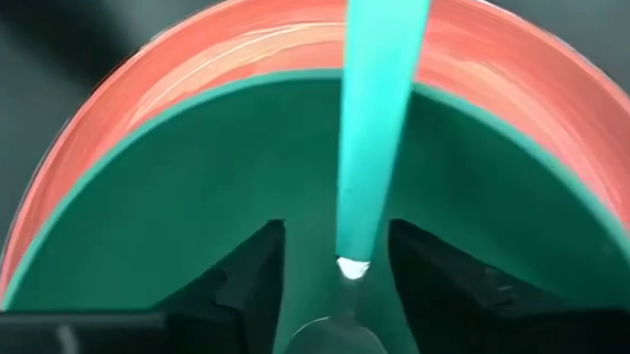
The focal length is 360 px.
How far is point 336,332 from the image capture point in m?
0.15

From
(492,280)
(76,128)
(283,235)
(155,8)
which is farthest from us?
(155,8)

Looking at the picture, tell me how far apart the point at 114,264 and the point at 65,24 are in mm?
197

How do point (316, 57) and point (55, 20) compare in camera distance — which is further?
point (55, 20)

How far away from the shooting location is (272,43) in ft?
0.56

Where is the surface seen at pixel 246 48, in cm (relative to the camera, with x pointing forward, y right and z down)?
(17.2, -3.3, -6.2)

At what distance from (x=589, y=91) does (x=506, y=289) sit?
0.11 meters

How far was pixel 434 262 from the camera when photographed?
0.254 feet

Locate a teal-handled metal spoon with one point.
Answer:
[376, 140]

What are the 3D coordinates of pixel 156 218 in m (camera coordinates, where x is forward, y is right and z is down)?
(0.116, -0.052, 0.014)

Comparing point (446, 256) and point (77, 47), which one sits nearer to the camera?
point (446, 256)

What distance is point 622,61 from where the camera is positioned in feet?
0.53

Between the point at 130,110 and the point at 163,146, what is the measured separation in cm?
8.1

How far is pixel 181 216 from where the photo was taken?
123 mm

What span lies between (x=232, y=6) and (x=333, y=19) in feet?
0.16

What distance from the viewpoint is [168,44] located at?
6.76 inches

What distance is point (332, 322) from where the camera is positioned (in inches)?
6.08

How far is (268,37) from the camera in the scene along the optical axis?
172 millimetres
